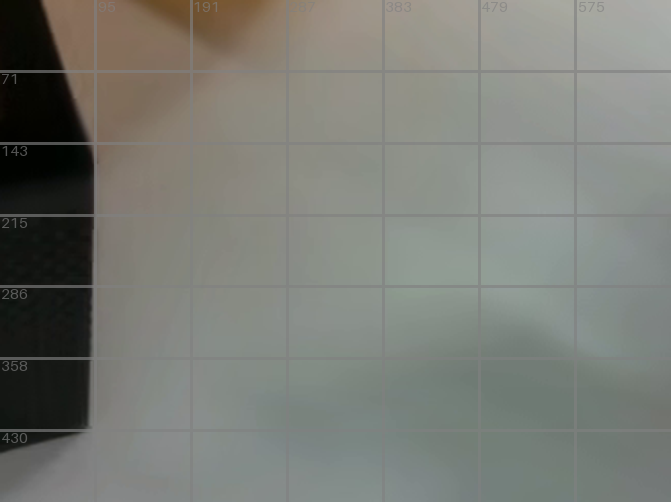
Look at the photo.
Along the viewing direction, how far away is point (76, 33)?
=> 0.29 m
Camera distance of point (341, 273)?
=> 0.28 m
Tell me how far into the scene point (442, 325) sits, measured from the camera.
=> 0.27 m
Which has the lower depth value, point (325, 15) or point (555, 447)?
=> point (555, 447)
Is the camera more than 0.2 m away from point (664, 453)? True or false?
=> true
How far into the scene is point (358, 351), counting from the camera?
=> 0.27 m
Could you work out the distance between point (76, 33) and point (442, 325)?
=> 0.11 m
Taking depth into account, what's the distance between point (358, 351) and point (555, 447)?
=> 0.05 m
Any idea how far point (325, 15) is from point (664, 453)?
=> 0.13 m
